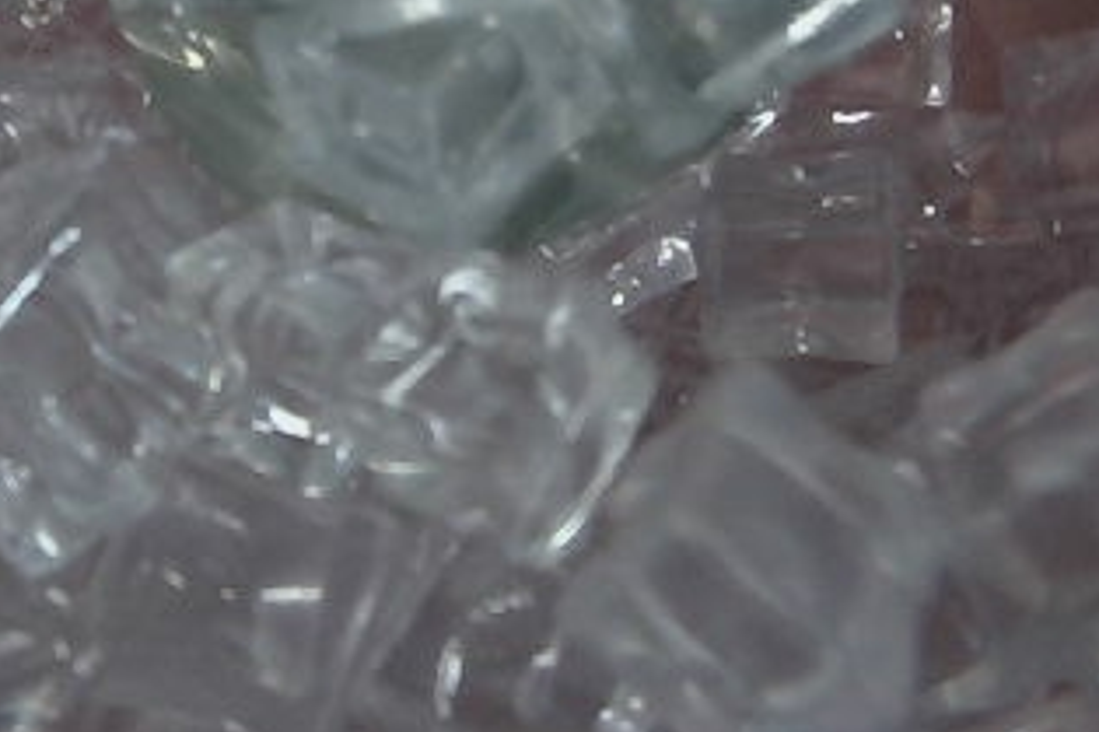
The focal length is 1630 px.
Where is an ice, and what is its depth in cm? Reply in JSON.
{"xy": [750, 597], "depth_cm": 13.7}
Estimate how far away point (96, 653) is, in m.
0.140
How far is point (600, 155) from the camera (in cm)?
17.7
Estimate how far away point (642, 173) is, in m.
0.181
